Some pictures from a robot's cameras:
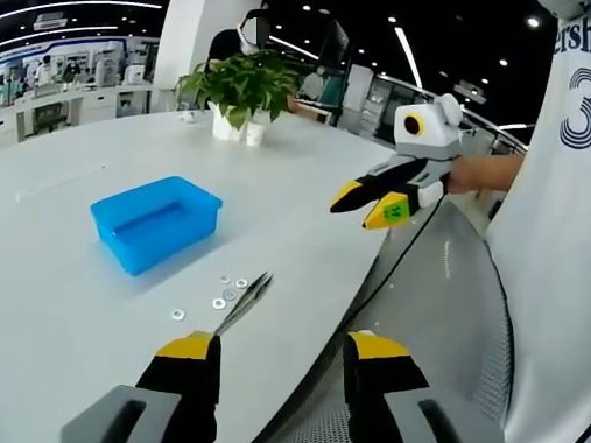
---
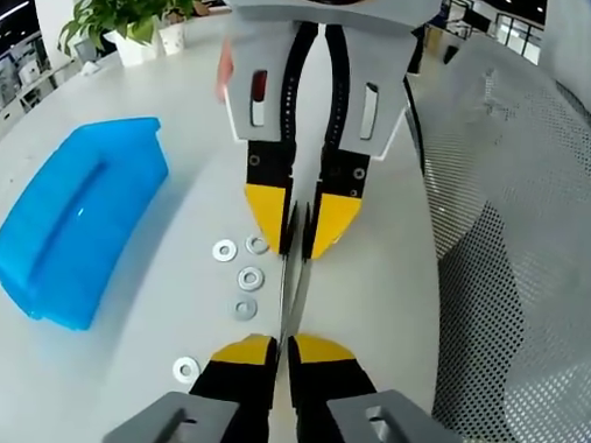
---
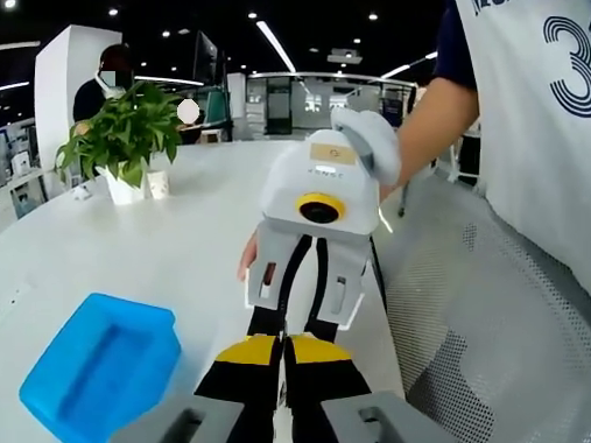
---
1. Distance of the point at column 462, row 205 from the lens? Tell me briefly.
248 mm.
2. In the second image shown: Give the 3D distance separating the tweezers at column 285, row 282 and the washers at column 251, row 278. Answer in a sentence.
That's roughly 20 mm.
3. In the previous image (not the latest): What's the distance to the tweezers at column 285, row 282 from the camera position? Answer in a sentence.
I'd estimate 142 mm.
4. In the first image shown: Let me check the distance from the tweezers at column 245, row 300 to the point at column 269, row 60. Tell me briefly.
Close to 745 mm.
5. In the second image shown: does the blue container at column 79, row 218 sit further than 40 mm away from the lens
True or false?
True.
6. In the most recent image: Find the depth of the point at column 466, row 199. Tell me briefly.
Roughly 243 mm.
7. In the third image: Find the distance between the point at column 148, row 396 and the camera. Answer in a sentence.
Its depth is about 138 mm.
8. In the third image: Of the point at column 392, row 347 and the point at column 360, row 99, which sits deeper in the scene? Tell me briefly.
Looks like the point at column 360, row 99.
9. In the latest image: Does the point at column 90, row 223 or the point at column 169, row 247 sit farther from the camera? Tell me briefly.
Looks like the point at column 90, row 223.
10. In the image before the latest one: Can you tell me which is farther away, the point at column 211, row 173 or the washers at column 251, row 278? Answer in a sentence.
The point at column 211, row 173 is farther.
